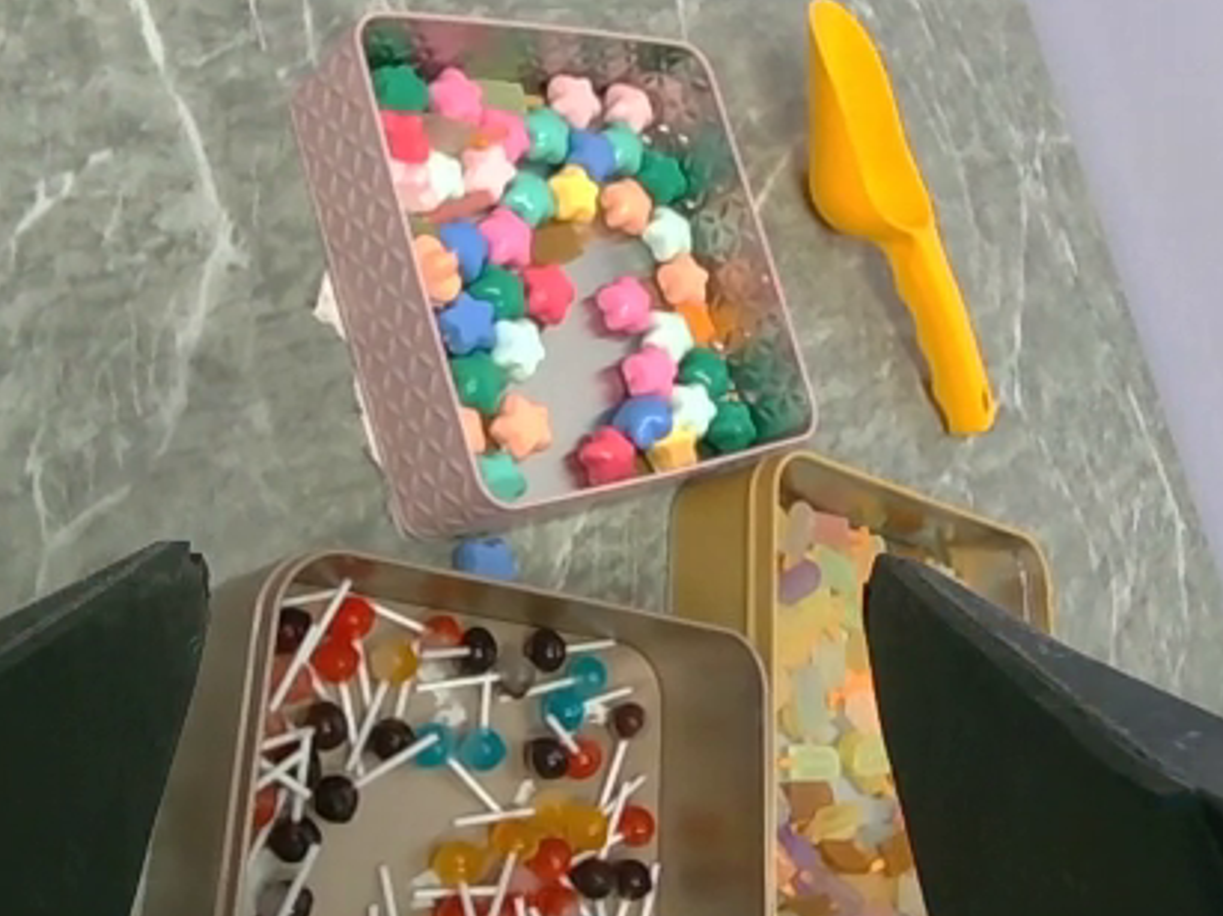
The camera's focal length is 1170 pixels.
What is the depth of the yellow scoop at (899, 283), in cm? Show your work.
Physical span ≈ 22.6 cm
Opposite edges: (807, 13), (950, 432)
Span in the image = √((950 − 807)² + (432 − 13)²) = 443 px
Distance from the camera = focal length × physical span ÷ span in the image = 1170 × 22.6 ÷ 443 = 59.7 cm
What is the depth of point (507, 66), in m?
0.453
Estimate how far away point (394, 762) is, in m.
0.349
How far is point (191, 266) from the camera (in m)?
0.371
